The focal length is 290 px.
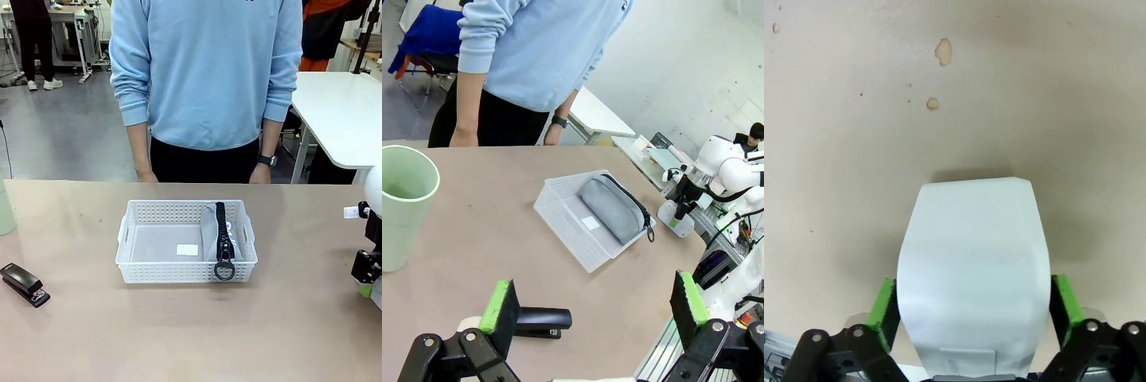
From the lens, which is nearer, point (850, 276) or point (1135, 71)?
point (1135, 71)

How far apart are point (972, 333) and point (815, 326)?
216mm

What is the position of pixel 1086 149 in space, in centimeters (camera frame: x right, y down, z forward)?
(6.3, -2.0, 12.7)

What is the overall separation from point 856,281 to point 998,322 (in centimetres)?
13.3

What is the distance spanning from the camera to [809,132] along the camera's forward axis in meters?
0.125

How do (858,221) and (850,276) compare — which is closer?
(858,221)

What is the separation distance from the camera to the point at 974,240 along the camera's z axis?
0.087m

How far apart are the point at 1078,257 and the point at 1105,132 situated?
0.083 metres

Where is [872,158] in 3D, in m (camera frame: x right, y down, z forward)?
(-0.040, -0.015, 0.133)

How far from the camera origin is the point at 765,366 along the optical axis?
1.680 feet

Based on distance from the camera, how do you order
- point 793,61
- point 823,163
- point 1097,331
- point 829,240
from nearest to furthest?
point 1097,331
point 793,61
point 823,163
point 829,240

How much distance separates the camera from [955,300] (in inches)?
3.15

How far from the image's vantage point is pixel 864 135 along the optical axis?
0.126 metres

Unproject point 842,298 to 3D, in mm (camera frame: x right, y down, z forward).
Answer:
(-86, 82, 197)

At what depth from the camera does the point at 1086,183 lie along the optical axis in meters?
0.137

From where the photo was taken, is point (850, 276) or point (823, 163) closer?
point (823, 163)

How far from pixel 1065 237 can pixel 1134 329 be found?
3.15 inches

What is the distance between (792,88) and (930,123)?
0.224 ft

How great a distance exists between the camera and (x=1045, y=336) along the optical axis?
22.1 centimetres

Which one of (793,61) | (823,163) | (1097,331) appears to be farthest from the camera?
(823,163)

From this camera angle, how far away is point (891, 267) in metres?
0.175

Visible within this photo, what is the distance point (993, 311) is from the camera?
0.259 feet

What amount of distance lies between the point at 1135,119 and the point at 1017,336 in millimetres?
111
